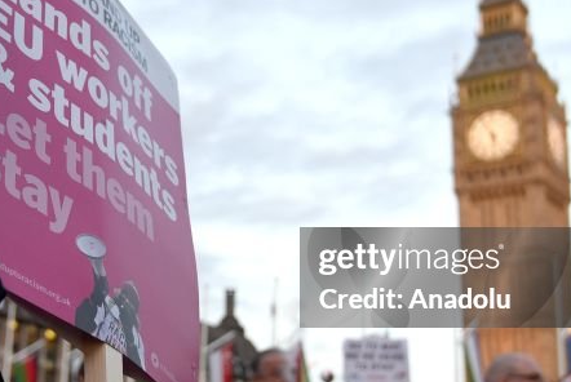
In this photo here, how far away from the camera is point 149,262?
6.85ft

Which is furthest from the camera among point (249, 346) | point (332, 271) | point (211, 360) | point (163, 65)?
point (249, 346)

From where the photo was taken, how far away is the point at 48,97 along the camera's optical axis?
6.41 feet

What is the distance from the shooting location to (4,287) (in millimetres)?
1519

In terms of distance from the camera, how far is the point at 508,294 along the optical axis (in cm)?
487

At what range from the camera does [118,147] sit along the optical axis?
209cm

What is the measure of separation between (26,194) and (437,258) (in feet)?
7.93

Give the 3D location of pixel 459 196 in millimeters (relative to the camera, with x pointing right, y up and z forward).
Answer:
(11032, -334, 75098)

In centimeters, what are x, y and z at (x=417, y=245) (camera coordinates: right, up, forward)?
(46, -19, 413)

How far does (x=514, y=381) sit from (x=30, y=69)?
4.23 m

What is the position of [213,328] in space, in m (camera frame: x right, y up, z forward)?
(-3.88, -7.40, 62.24)

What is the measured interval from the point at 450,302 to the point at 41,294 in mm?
2346

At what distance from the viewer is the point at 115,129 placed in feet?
6.89

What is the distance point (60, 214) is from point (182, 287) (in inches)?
15.1

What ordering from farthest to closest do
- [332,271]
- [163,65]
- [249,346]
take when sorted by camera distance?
[249,346] > [332,271] > [163,65]

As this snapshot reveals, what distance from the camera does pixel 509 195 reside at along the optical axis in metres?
73.5

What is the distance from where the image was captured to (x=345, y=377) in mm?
12019

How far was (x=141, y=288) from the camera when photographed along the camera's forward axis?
202cm

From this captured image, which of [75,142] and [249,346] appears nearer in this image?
[75,142]

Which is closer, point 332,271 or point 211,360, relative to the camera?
point 332,271

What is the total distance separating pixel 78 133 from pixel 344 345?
10461 mm

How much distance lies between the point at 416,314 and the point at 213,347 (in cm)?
1886

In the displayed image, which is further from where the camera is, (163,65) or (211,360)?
(211,360)
